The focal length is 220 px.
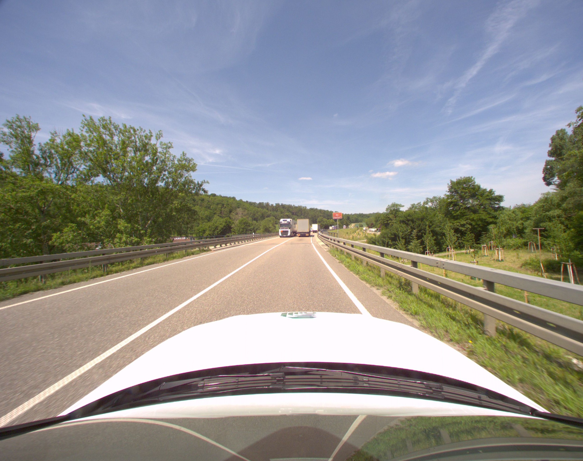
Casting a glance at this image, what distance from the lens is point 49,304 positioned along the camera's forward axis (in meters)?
4.68

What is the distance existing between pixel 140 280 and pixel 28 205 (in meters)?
29.1

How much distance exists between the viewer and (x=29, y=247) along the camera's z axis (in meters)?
28.2

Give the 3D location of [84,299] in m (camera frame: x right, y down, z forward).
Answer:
(-4.79, 1.58, 4.95)

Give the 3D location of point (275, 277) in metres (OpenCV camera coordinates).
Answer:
(-0.64, 1.54, 7.10)

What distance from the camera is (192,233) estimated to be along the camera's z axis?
3898cm

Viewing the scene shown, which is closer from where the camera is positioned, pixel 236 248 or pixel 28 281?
pixel 28 281

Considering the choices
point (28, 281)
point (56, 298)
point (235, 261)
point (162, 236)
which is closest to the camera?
point (56, 298)

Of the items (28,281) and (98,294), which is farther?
(28,281)

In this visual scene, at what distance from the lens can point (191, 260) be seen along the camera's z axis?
11.4m

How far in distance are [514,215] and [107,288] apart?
209 ft

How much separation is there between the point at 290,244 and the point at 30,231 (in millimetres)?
30324

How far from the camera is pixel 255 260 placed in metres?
11.2

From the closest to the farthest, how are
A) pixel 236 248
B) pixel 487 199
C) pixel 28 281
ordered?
pixel 28 281
pixel 236 248
pixel 487 199

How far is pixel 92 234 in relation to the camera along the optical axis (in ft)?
93.1

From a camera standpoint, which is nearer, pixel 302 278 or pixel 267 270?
pixel 302 278

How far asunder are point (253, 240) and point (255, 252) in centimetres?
1606

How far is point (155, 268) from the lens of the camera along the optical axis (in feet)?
30.0

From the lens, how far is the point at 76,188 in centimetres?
2738

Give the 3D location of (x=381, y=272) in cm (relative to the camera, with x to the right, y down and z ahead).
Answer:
(279, 140, 711)

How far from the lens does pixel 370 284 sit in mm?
6048

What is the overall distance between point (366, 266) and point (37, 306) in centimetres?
868

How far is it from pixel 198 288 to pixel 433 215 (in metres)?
51.7
